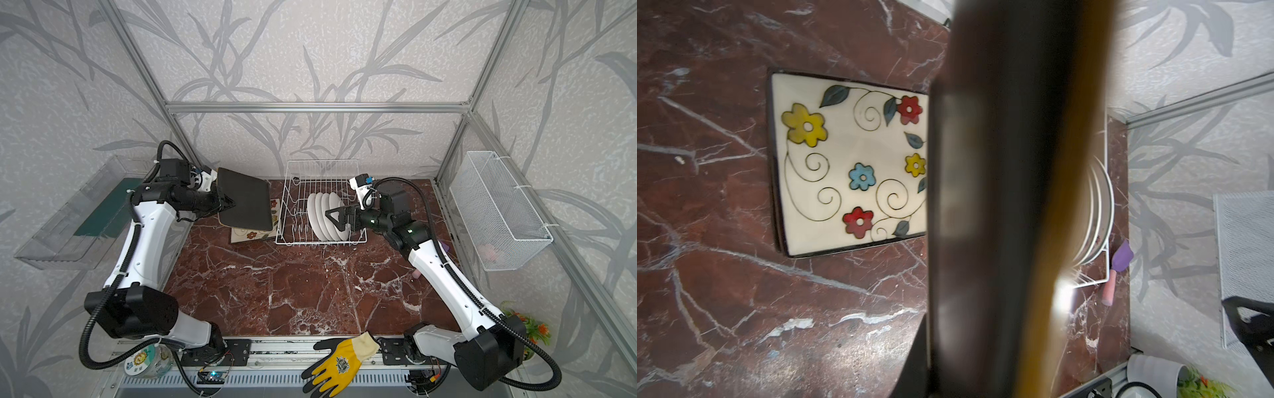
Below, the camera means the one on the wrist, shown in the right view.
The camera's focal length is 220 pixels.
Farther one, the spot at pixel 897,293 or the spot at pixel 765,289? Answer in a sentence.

Depth comparison of the spot at pixel 897,293 and the spot at pixel 765,289: the farther is the spot at pixel 897,293.

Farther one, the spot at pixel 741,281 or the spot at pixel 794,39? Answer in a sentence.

Depth comparison of the spot at pixel 741,281 and the spot at pixel 794,39: the farther is the spot at pixel 794,39.

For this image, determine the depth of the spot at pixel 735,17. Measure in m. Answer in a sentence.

The camera sees the spot at pixel 735,17 at a depth of 0.270 metres.

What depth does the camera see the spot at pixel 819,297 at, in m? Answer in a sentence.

Looking through the camera, the spot at pixel 819,297 is about 0.298 metres away.

